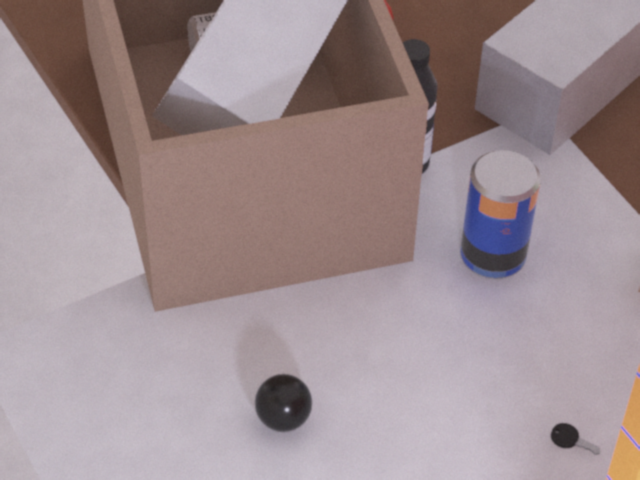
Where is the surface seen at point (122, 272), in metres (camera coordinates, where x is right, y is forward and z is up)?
(-0.312, 2.529, -0.051)

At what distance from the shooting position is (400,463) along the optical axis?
1433mm

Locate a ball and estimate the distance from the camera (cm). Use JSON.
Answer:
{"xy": [283, 403], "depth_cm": 141.5}

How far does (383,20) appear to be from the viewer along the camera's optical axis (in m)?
1.49

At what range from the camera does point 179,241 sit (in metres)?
1.47

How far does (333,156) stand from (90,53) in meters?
0.44

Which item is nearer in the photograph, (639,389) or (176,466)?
(639,389)

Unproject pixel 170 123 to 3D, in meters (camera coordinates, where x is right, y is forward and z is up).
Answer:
(-0.138, 1.476, 0.108)

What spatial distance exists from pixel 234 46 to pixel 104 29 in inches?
5.23

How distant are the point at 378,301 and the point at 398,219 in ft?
0.28

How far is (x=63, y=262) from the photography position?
8.335ft

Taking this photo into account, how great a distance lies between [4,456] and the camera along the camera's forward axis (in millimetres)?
2306

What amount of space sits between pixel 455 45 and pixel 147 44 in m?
0.34

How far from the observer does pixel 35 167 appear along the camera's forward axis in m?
2.67

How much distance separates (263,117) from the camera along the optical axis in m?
1.43

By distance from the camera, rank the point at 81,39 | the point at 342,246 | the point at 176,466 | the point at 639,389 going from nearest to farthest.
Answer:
the point at 639,389
the point at 176,466
the point at 342,246
the point at 81,39

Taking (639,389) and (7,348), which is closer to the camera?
(639,389)

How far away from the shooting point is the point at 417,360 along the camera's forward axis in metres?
1.51
